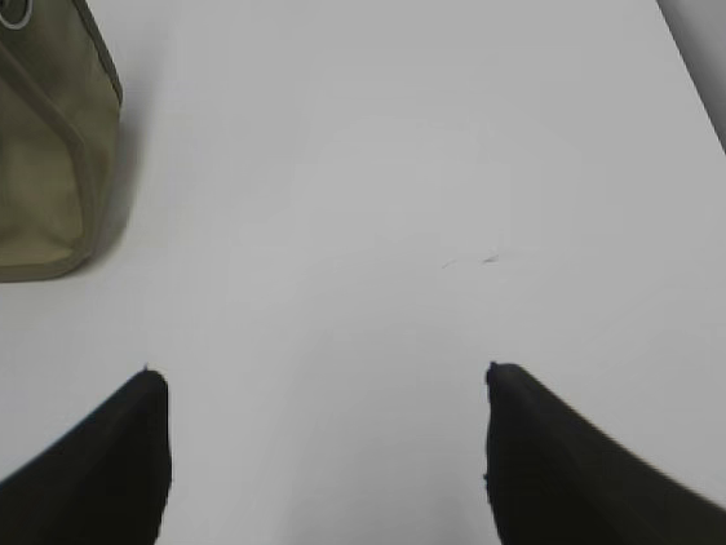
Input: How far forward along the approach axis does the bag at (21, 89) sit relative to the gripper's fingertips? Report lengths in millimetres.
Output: 219 millimetres.
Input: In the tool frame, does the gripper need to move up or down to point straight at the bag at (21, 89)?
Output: Up.
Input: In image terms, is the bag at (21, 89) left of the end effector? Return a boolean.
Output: True
